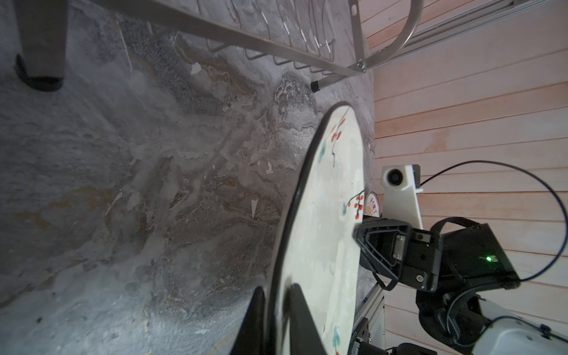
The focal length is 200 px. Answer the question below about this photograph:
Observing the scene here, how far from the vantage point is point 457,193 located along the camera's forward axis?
55.6 centimetres

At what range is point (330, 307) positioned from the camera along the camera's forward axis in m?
0.164

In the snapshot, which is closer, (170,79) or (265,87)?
(170,79)

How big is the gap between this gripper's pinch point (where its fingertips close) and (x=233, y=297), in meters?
0.115

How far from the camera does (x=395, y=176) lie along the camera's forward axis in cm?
26.3

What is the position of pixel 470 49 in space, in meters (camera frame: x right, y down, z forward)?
(0.527, -0.340, 0.546)

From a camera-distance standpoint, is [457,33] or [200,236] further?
[457,33]

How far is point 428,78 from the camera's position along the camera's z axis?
1.965 ft

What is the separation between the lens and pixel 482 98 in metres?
0.531

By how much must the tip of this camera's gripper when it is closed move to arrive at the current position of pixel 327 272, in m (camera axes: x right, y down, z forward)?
(0.038, 0.016, 0.061)

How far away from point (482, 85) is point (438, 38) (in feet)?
0.572

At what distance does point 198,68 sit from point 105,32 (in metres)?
0.060

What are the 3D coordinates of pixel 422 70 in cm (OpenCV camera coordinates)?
(43.9, -31.9, 60.9)

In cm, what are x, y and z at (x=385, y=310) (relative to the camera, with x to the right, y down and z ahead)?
(34.7, 39.2, 64.7)

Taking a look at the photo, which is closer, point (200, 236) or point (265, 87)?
point (200, 236)

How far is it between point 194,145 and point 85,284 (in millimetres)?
105

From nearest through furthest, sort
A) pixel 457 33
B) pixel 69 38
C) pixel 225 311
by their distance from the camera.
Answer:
pixel 69 38
pixel 225 311
pixel 457 33

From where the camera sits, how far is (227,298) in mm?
183

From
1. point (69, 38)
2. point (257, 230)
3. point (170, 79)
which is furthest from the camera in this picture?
point (257, 230)

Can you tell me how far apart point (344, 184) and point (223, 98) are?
13.5 centimetres

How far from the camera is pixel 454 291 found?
0.260 m

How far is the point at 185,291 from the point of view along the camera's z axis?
0.154m

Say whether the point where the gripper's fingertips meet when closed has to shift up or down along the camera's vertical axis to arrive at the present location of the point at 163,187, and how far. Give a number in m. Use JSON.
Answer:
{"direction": "up", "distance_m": 0.046}

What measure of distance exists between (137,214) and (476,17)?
33.39 inches

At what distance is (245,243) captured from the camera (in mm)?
203

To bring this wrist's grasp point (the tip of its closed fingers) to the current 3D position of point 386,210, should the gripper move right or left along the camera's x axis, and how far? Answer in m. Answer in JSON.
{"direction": "right", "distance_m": 0.150}

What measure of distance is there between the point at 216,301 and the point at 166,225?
0.258ft
